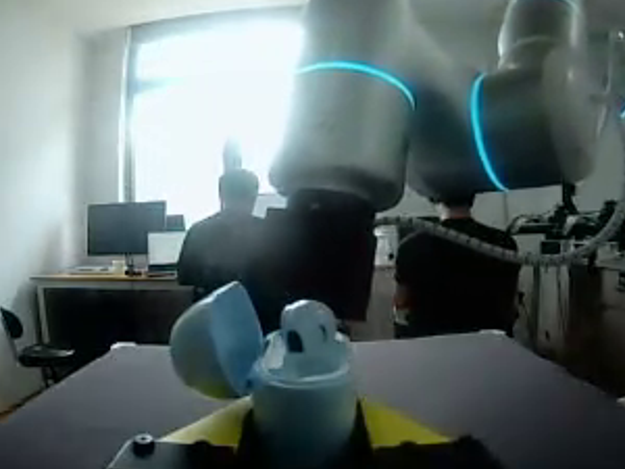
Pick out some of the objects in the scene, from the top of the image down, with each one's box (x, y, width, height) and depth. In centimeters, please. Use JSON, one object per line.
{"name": "computer monitor", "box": [88, 200, 79, 56], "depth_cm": 252.1}
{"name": "black office chair", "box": [0, 306, 75, 78], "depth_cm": 166.8}

